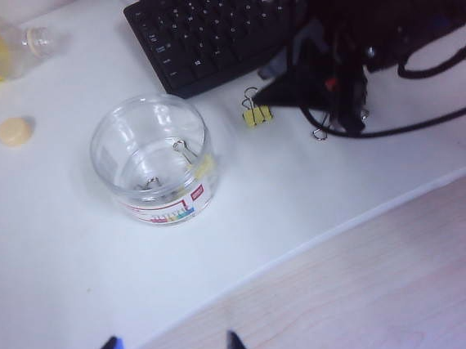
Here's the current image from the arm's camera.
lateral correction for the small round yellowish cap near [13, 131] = left by 20.8cm
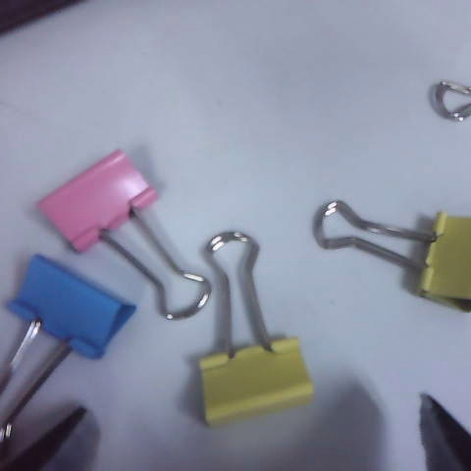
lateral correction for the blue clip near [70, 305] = left by 4.7cm
